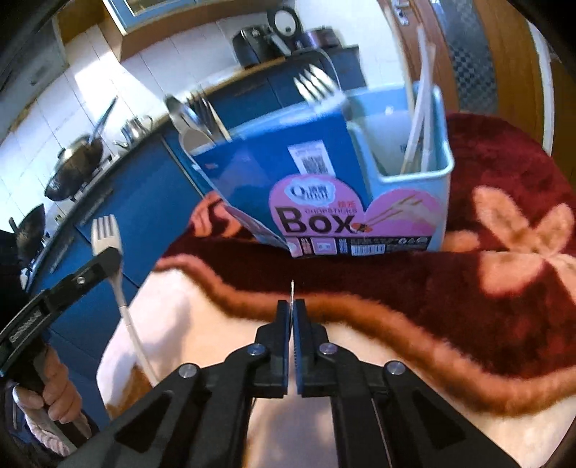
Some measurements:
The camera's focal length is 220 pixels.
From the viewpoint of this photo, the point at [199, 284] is 0.222 meters away.
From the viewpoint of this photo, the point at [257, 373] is 0.071 meters away.
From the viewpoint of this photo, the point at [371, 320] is 0.126 meters away.
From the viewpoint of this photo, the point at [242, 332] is 0.161 meters away.
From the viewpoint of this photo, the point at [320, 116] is 0.088 meters away.
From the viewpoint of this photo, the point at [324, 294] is 0.152 meters away.
